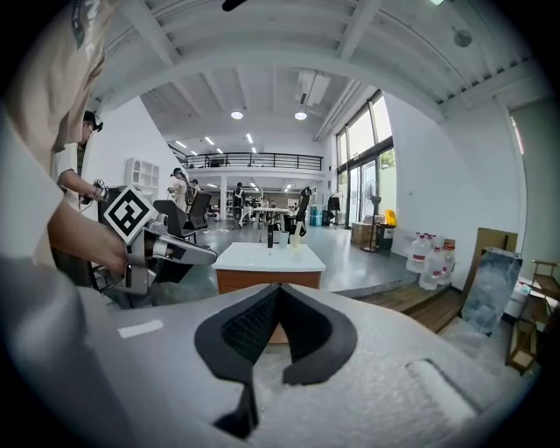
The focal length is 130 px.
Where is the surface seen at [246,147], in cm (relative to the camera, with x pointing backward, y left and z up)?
(-639.3, 180.5, 382.4)

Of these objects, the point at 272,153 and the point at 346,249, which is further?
the point at 272,153

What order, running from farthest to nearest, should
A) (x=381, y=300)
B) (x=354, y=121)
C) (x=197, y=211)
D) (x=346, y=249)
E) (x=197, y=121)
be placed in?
(x=197, y=121), (x=354, y=121), (x=346, y=249), (x=197, y=211), (x=381, y=300)

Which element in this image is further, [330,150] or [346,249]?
[330,150]

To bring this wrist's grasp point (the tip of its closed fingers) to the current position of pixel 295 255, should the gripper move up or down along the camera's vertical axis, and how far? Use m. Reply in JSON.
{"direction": "down", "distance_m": 0.175}

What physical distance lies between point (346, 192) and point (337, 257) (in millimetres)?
3788

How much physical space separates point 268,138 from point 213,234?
18.497 ft

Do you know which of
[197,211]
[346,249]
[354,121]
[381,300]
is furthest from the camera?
[354,121]

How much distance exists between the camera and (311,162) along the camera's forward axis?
6.77 m

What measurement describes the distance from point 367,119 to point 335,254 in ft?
15.00

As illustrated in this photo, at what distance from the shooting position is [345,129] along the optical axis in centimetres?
482.6

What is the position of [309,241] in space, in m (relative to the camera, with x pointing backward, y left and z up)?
(-3.052, -0.680, -0.527)

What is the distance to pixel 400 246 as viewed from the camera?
82.18 inches

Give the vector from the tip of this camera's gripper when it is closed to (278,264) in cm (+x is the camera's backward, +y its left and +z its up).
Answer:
(-57.1, 0.2, -18.6)

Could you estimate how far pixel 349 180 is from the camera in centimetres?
478.0

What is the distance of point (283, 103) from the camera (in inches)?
191.41

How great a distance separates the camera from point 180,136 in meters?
5.39

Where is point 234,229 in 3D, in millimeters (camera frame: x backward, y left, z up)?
(-4090, 1482, -323)

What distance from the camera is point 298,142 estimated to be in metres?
6.52

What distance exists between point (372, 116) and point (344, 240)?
3951 millimetres

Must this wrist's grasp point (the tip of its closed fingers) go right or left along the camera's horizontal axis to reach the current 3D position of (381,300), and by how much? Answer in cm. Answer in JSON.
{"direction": "right", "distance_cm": 102.4}

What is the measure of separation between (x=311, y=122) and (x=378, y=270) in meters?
7.28

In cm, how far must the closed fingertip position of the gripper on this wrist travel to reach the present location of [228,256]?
71.1

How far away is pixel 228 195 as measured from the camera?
21.895ft

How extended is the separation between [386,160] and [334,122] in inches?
130.71

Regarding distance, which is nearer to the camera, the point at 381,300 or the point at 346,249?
the point at 381,300

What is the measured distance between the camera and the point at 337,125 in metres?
4.89
